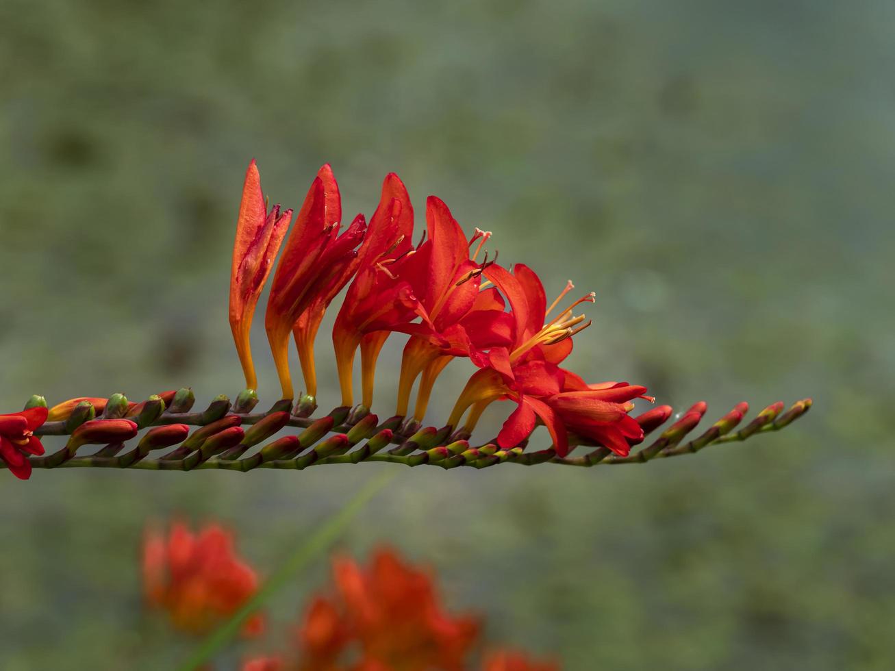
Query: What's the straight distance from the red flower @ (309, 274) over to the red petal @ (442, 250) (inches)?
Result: That's roughly 1.2 inches.
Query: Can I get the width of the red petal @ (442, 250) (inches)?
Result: 0.3 inches or so.
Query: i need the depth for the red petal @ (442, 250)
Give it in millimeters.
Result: Looks like 302 millimeters.
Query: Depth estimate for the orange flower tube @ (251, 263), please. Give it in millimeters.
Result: 298 millimeters.
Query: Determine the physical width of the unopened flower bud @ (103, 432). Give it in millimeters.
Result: I'd estimate 4 millimeters.
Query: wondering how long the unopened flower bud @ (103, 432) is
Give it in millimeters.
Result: close to 13 millimeters
